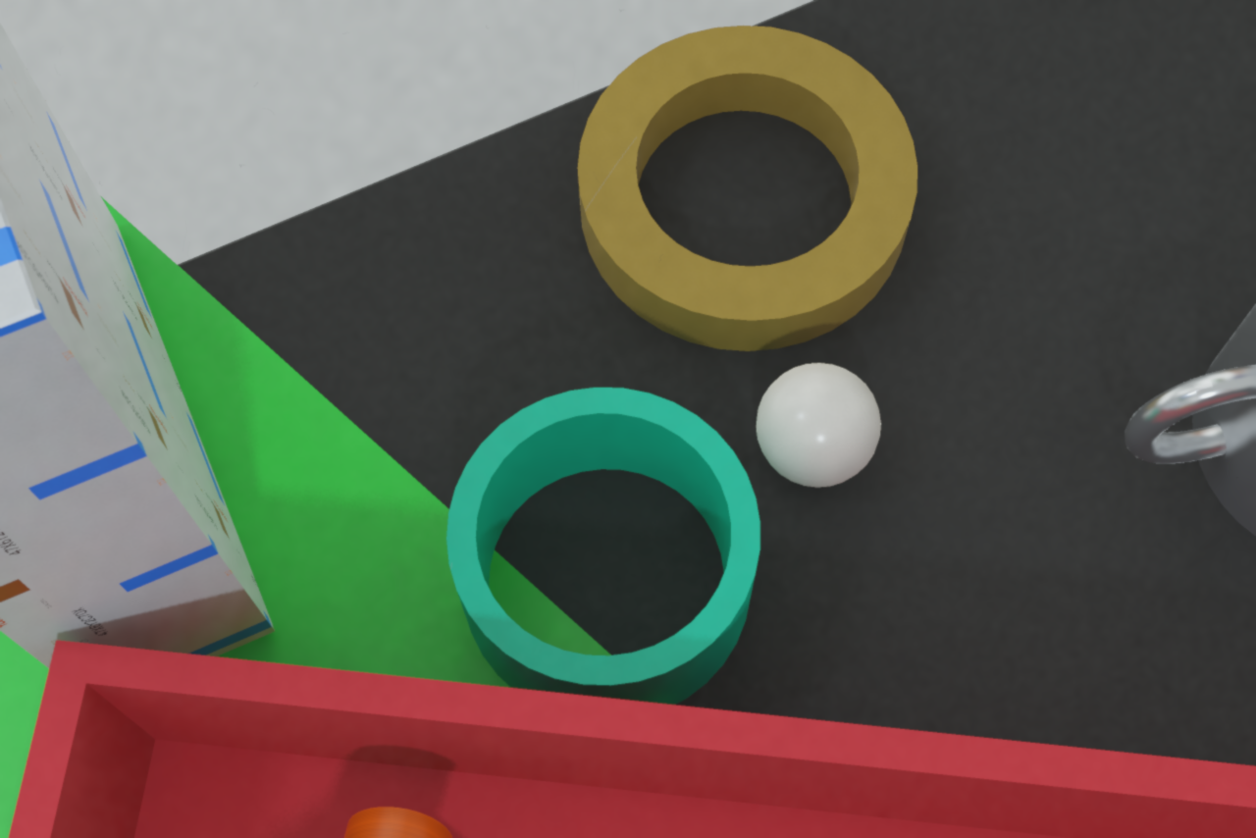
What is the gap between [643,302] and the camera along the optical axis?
0.580 m

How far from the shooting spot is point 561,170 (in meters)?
0.614

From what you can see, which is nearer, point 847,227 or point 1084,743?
point 1084,743

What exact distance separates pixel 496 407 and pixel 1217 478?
0.238 metres

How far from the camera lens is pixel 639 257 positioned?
1.882 ft

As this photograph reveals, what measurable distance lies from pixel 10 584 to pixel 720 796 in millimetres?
215

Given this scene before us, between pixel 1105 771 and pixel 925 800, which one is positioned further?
pixel 925 800

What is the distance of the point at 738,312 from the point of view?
566 mm

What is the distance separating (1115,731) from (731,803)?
4.81 inches

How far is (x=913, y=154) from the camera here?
588mm

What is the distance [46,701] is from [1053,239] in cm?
36.3

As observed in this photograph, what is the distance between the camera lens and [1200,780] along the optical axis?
17.91 inches

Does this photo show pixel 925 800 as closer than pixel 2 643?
Yes

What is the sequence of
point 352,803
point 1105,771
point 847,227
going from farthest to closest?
point 847,227 > point 352,803 > point 1105,771

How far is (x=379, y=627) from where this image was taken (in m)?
0.550

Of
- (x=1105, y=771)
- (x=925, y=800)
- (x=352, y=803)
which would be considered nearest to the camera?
(x=1105, y=771)

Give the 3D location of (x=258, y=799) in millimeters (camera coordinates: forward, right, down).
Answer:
(527, -113, 116)

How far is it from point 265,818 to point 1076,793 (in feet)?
0.788

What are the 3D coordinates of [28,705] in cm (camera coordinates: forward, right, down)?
(54.1, -18.8, 9.0)

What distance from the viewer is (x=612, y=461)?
563mm

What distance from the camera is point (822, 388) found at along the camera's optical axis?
21.19 inches

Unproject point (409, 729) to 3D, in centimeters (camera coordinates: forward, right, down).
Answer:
(47.8, -6.1, 8.6)

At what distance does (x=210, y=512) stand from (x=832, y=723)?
0.189 metres
